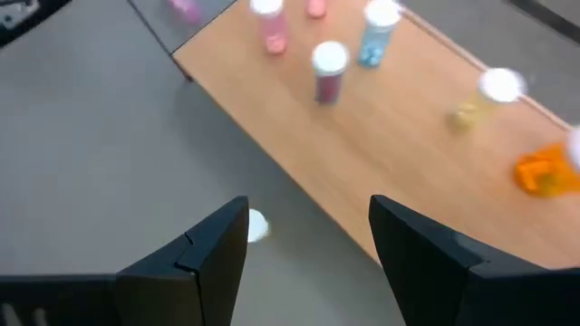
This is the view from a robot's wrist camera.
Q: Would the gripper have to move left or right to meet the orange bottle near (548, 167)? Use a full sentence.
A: Relative to the gripper, the orange bottle near (548, 167) is on the right.
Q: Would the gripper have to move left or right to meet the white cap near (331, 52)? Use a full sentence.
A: Relative to the gripper, the white cap near (331, 52) is on the right.
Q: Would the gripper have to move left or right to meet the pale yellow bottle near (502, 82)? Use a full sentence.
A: Relative to the gripper, the pale yellow bottle near (502, 82) is on the right.
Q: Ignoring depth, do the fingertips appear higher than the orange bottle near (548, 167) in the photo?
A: No.
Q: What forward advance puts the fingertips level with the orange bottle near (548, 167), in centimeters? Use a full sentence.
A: Looking down the gripper's axis, the fingertips are behind the orange bottle near (548, 167) by 10.6 centimeters.
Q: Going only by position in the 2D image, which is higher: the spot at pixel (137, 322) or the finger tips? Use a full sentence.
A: In the 2D image, the finger tips appear higher than the spot at pixel (137, 322).
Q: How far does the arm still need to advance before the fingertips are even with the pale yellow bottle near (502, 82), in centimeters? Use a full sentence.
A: Along the tool axis, the pale yellow bottle near (502, 82) sits beyond the tool tip by 11.2 centimeters.
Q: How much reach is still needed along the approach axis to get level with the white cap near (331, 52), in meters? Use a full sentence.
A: Along the gripper's pointing direction, the white cap near (331, 52) lies ahead of the fingertips by 0.137 meters.
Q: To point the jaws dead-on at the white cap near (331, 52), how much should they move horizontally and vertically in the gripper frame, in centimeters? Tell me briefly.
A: You'd move 2.2 centimeters to the right and 5.5 centimeters up.
